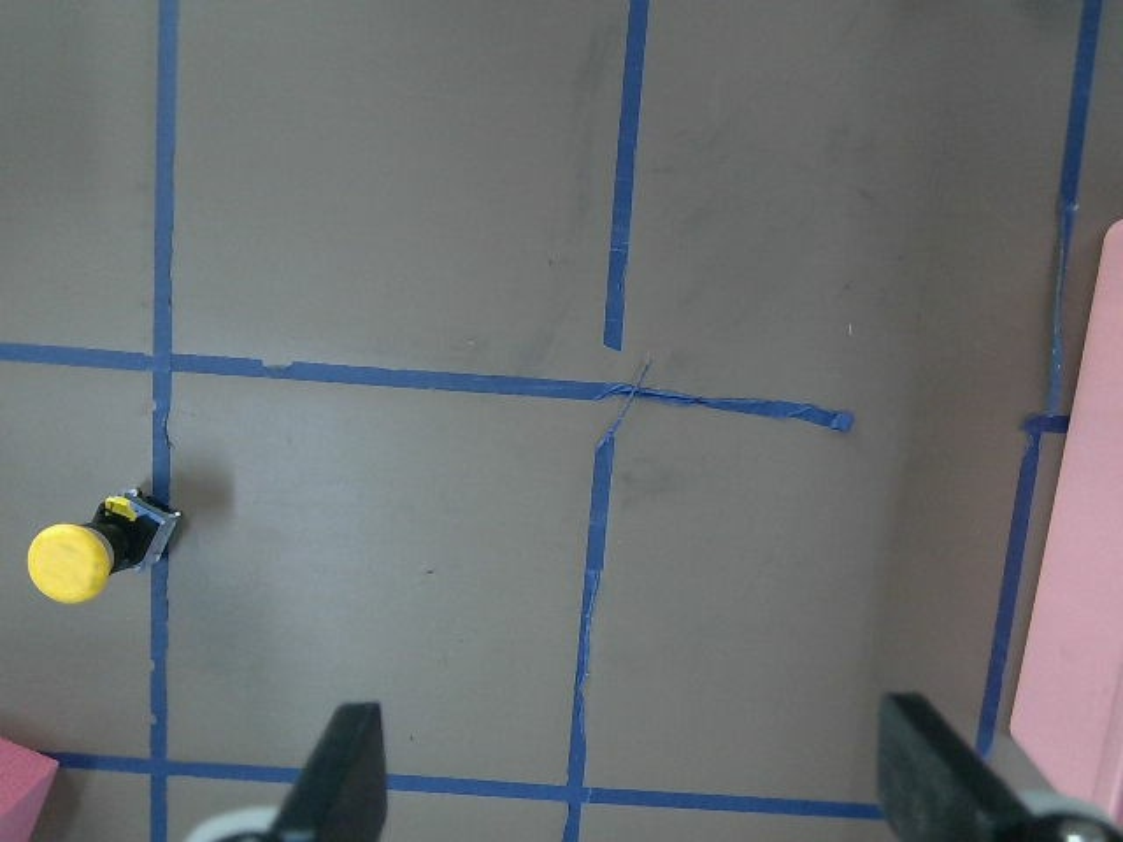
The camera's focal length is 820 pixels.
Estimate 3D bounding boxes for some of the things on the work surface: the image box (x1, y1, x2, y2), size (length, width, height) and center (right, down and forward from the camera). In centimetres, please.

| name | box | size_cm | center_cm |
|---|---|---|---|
| yellow and black bottle | [28, 489, 181, 603] | [4.0, 3.9, 7.4] | [-22.9, 6.0, 41.6] |

